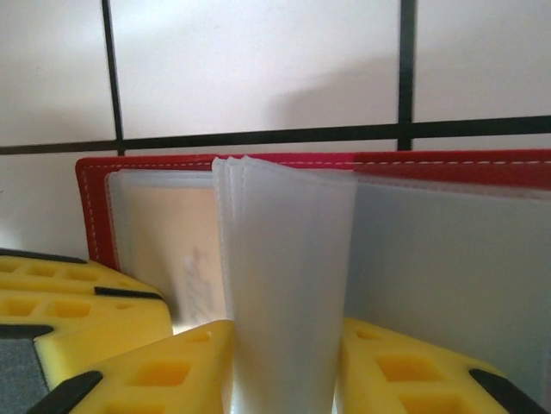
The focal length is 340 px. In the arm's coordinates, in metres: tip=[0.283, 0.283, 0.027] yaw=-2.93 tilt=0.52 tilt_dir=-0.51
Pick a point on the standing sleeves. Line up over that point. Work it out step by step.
Standing sleeves: at (288, 285)
Going straight down, the gripper lands at: (288, 329)
Gap right in the image ≈ 0.000 m
Gap up in the image ≈ 0.013 m
Image right, in the arm's axes = (cos(yaw), sin(yaw)) = (cos(-2.93), sin(-2.93)) = (-0.978, -0.210)
Image up, in the arm's axes = (-sin(yaw), cos(yaw)) = (0.210, -0.978)
Move = gap right · image right + gap up · image up = 0.000 · (-0.978, -0.210) + 0.013 · (0.210, -0.978) = (0.003, -0.013) m
Goal = tip + move = (0.283, 0.283) + (0.003, -0.013) = (0.286, 0.270) m
Distance to move = √(0.003² + (-0.013)²) = 0.013 m
Lined up already (within 0.02 m)? 0.013 < 0.02, so yes
